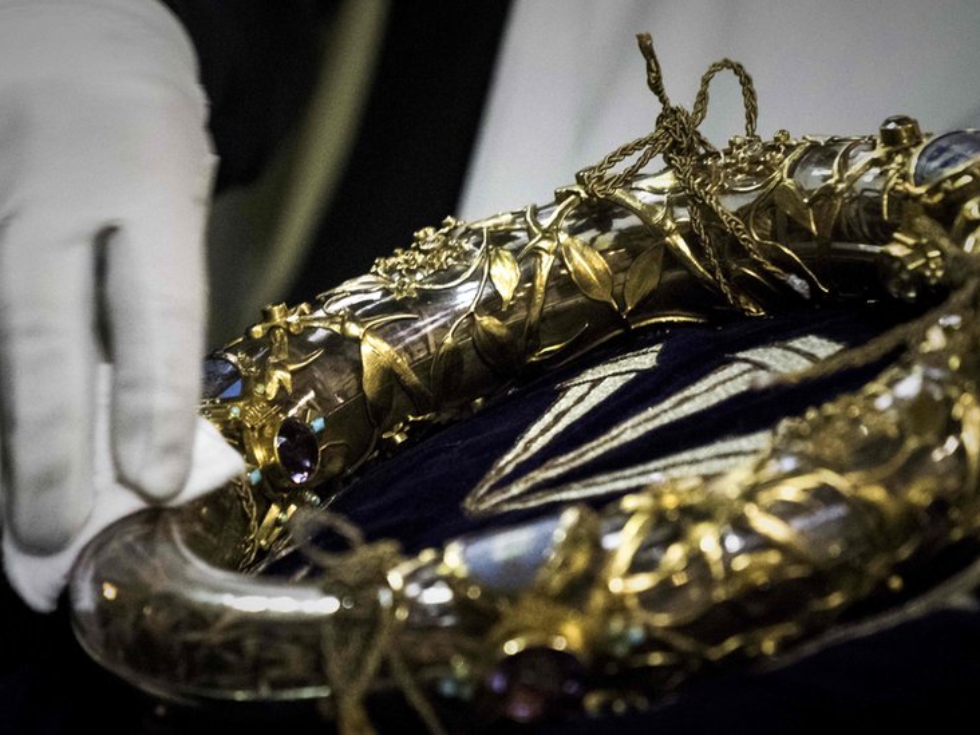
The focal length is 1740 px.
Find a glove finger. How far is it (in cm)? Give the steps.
Location: (155, 340)
Edges: (147, 496), (164, 201)
Apparent size = √((164 − 147)² + (496 − 201)²) = 295 px
Physical size ≈ 7.9 cm
Depth = focal length × physical size / apparent size = 1740 × 7.9 / 295 = 46.6 cm
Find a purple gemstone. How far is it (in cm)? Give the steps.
Location: (537, 684)
Edges: (489, 690), (584, 679)
Apparent size = √((584 − 489)² + (690 − 679)²) = 96 px
Physical size ≈ 2.0 cm
Depth = focal length × physical size / apparent size = 1740 × 2.0 / 96 = 36.2 cm
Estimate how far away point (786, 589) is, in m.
0.368
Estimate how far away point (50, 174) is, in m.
0.478
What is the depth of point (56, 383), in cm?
45.7
